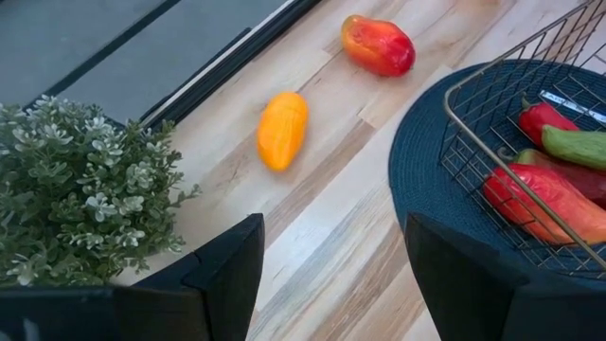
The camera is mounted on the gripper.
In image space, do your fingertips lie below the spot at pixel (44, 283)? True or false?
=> false
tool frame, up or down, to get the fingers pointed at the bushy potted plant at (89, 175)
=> down
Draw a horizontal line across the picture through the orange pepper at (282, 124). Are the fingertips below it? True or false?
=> true
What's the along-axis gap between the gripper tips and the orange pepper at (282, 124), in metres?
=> 0.280 m
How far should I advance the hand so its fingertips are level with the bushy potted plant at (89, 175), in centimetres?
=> 11.6 cm
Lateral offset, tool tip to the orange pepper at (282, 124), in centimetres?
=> 4.0 cm left
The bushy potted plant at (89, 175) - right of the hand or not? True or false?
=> false
